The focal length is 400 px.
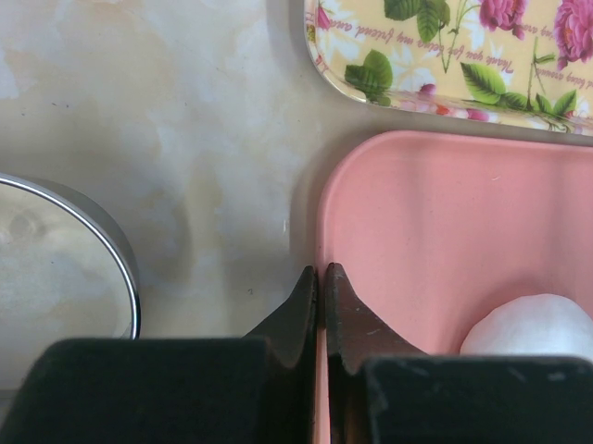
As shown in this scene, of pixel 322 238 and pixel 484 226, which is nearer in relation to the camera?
pixel 322 238

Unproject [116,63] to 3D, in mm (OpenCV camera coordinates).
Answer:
(-56, -49, 128)

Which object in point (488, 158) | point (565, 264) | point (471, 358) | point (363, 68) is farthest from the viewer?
point (565, 264)

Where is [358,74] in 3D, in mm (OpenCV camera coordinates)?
(23, -55, 149)

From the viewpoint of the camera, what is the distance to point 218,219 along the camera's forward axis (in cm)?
14.1

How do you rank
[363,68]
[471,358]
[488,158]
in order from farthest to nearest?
[488,158] > [363,68] > [471,358]

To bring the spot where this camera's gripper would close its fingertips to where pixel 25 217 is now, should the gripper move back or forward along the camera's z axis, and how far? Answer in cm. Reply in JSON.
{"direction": "back", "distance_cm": 2.4}

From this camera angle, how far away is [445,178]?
0.16 m

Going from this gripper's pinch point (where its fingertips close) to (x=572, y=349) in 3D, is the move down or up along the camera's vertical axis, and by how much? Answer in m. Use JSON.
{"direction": "down", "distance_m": 0.034}

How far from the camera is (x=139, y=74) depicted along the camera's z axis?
0.425ft

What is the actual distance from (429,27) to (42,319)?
0.17 meters

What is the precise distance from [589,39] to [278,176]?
0.546 feet

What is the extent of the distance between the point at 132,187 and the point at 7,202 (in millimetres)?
34

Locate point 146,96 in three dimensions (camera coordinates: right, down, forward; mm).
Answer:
(-48, -40, 131)

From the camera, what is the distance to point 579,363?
1.24 inches

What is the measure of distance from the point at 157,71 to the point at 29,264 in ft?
0.23

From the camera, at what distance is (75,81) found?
0.410ft

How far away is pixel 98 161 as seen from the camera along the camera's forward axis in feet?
0.42

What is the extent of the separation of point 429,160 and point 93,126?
122 millimetres

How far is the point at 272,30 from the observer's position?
14.0 cm

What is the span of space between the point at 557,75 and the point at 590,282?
107mm

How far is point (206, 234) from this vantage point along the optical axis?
0.14m

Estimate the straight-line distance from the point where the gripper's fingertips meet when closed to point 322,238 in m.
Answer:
0.01

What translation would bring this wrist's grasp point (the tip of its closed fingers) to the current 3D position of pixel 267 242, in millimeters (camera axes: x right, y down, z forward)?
(-21, -12, -2)

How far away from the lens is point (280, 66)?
0.14m

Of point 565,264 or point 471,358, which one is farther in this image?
point 565,264

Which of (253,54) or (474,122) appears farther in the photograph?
(474,122)
